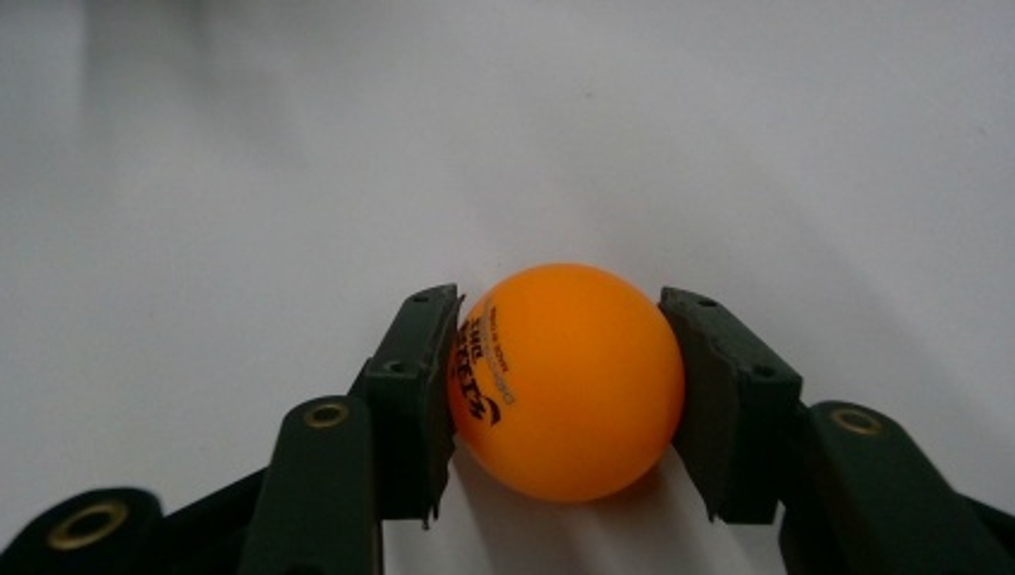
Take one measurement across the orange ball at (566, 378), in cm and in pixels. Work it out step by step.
True span ~ 3.2 cm
Opposite edges: (566, 264), (566, 499)
Apparent span = 499 - 264 = 235 px
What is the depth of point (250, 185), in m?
0.143
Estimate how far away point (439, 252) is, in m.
0.129
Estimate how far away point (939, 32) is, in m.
0.156
